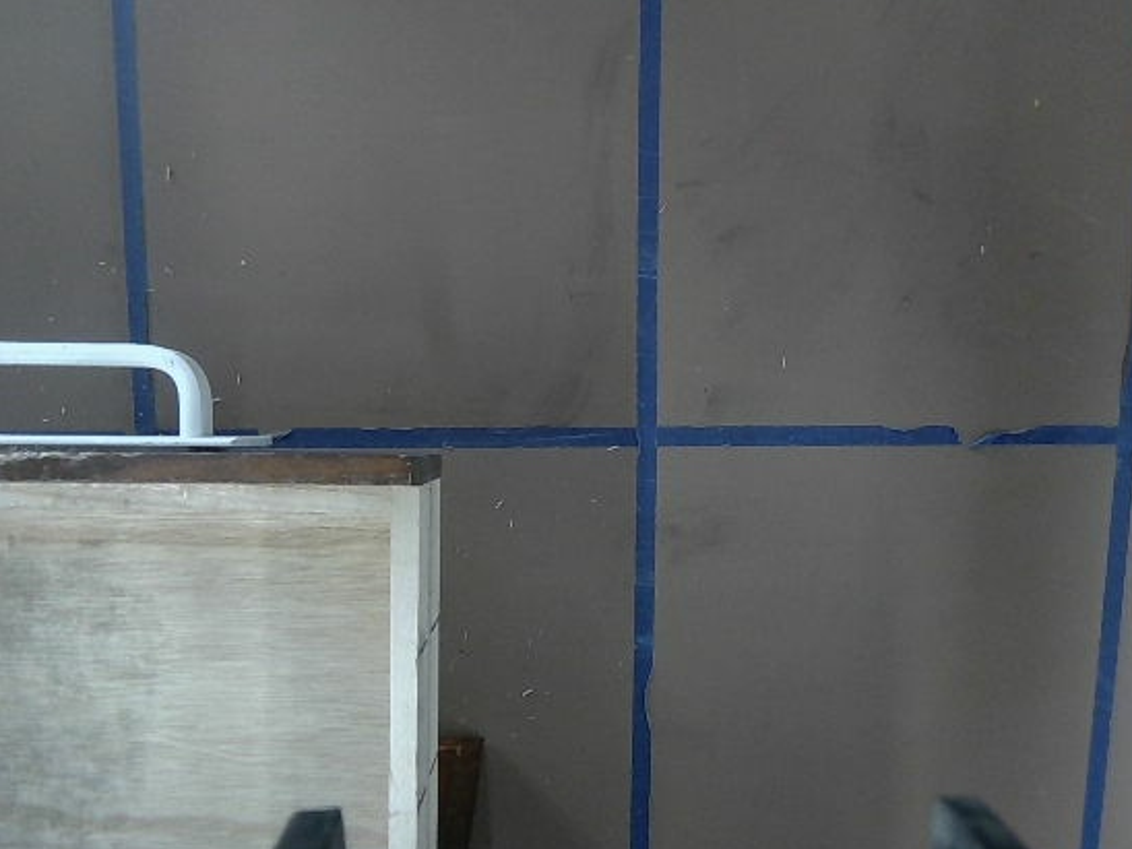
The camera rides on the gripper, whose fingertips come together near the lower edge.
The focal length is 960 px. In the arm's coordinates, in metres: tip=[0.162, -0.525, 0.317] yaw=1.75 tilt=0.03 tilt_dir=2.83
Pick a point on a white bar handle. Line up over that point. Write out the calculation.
White bar handle: pixel (176, 364)
Spot straight below the gripper: (581, 546)
Gap right in the picture ≈ -0.136 m
Gap up in the picture ≈ 0.087 m
Picture right, in the arm's axes = (cos(yaw), sin(yaw)) = (cos(1.75), sin(1.75)) = (-0.178, 0.984)
Picture up, in the arm's axes = (-sin(yaw), cos(yaw)) = (-0.984, -0.178)
Move = gap right × picture right + gap up × picture up = -0.136 × (-0.178, 0.984) + 0.087 × (-0.984, -0.178) = (-0.061, -0.149) m
Goal = tip + move = (0.162, -0.525) + (-0.061, -0.149) = (0.101, -0.674) m
Distance to move = √((-0.061)² + (-0.149)²) = 0.161 m
Lined up before the move (within 0.02 m)? 0.161 ≥ 0.02, so no
